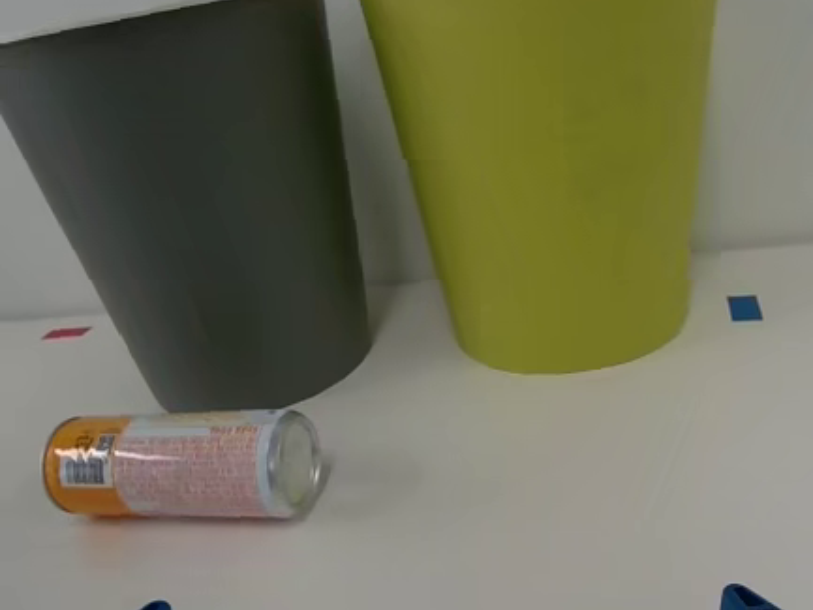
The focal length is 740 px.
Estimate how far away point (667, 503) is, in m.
0.331
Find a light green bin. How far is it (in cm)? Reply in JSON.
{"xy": [564, 121], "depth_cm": 36.1}
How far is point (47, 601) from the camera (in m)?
0.342
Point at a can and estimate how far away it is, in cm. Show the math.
Location: (186, 462)
Endpoints: (44, 472), (325, 464)
Apparent size = √((325 - 44)² + (472 - 464)²) = 281 px
Physical size ≈ 14.1 cm
Depth = focal length × physical size / apparent size = 740 × 14.1 / 281 = 37.1 cm
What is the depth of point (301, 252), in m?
0.434
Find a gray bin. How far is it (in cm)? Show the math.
Location: (205, 213)
Endpoints: (62, 229), (350, 188)
Apparent size = √((350 - 62)² + (229 - 188)²) = 291 px
Physical size ≈ 16.9 cm
Depth = focal length × physical size / apparent size = 740 × 16.9 / 291 = 43.0 cm
